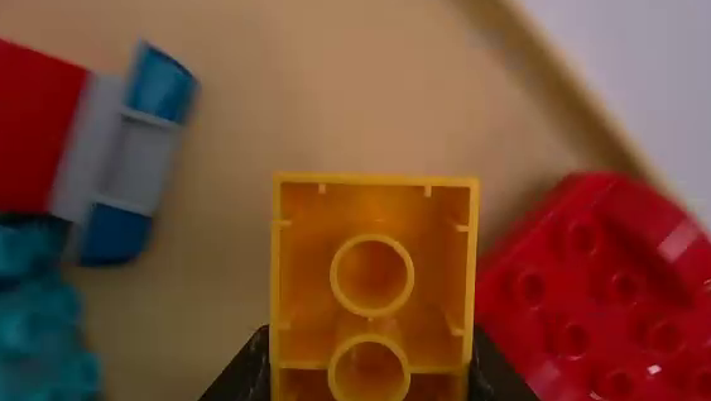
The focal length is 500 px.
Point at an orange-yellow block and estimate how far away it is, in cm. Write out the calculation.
Location: (373, 253)
Edge pixels: (272, 323), (471, 326)
Span in pixels = √((471 − 272)² + (326 − 323)²) = 199 px
Actual span ≈ 3.1 cm
Distance from the camera = focal length × actual span ÷ span in pixels = 500 × 3.1 ÷ 199 = 7.8 cm
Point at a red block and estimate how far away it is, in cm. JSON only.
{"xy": [8, 95], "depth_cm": 9.3}
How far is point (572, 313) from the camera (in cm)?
11.4
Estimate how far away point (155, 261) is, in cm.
12.2
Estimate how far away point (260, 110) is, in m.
0.124
